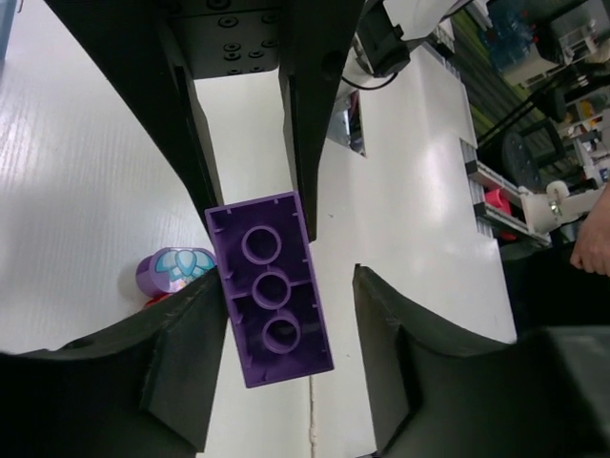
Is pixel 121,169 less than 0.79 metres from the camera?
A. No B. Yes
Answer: B.
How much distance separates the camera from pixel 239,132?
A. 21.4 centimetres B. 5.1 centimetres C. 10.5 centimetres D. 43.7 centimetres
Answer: D.
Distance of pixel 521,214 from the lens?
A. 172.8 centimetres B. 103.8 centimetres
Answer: B.
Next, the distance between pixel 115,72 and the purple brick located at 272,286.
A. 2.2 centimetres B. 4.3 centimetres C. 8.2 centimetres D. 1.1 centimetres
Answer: C.
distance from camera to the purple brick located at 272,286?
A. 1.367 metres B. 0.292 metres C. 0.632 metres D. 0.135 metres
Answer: D.
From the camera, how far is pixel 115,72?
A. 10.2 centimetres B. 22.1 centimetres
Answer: A.
